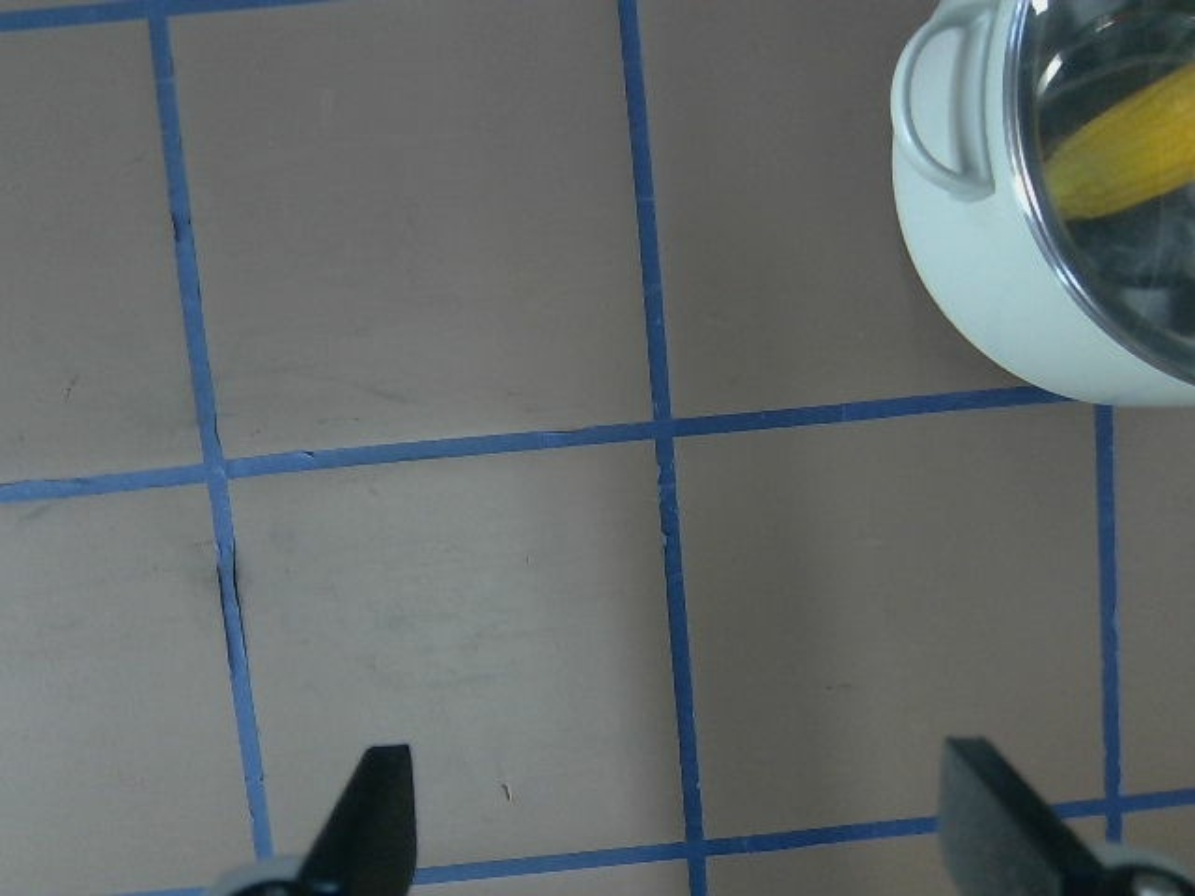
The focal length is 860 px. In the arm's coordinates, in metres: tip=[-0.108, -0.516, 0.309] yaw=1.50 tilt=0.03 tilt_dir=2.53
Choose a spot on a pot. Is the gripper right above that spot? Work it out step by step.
Pot: pixel (1076, 303)
Going straight down, the gripper lands at: (617, 512)
Error right in the image: about 0.174 m
Error up in the image: about 0.099 m
Image right, in the arm's axes = (cos(yaw), sin(yaw)) = (cos(1.50), sin(1.50)) = (0.071, 0.997)
Image up, in the arm's axes = (-sin(yaw), cos(yaw)) = (-0.997, 0.071)
Move = error right * image right + error up * image up = 0.174 * (0.071, 0.997) + 0.099 * (-0.997, 0.071) = (-0.086, 0.181) m
Goal = tip + move = (-0.108, -0.516) + (-0.086, 0.181) = (-0.194, -0.335) m
Distance to move = sqrt((-0.086)^2 + 0.181^2) = 0.200 m
Lined up (within 0.02 m)? 0.200 >= 0.02, so no
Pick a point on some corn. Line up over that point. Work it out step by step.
Corn: pixel (1130, 154)
Going straight down, the gripper lands at: (617, 512)
Error right in the image: about 0.219 m
Error up in the image: about 0.166 m
Image right, in the arm's axes = (cos(yaw), sin(yaw)) = (cos(1.50), sin(1.50)) = (0.071, 0.997)
Image up, in the arm's axes = (-sin(yaw), cos(yaw)) = (-0.997, 0.071)
Move = error right * image right + error up * image up = 0.219 * (0.071, 0.997) + 0.166 * (-0.997, 0.071) = (-0.150, 0.230) m
Goal = tip + move = (-0.108, -0.516) + (-0.150, 0.230) = (-0.258, -0.286) m
Distance to move = sqrt((-0.150)^2 + 0.230^2) = 0.275 m
Already lined up (within 0.02 m)? 0.275 >= 0.02, so no
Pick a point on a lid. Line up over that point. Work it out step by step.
Lid: pixel (1102, 70)
Going straight down, the gripper lands at: (617, 512)
Error right in the image: about 0.233 m
Error up in the image: about 0.217 m
Image right, in the arm's axes = (cos(yaw), sin(yaw)) = (cos(1.50), sin(1.50)) = (0.071, 0.997)
Image up, in the arm's axes = (-sin(yaw), cos(yaw)) = (-0.997, 0.071)
Move = error right * image right + error up * image up = 0.233 * (0.071, 0.997) + 0.217 * (-0.997, 0.071) = (-0.200, 0.248) m
Goal = tip + move = (-0.108, -0.516) + (-0.200, 0.248) = (-0.308, -0.268) m
Distance to move = sqrt((-0.200)^2 + 0.248^2) = 0.319 m
Already lined up (within 0.02 m)? 0.319 >= 0.02, so no
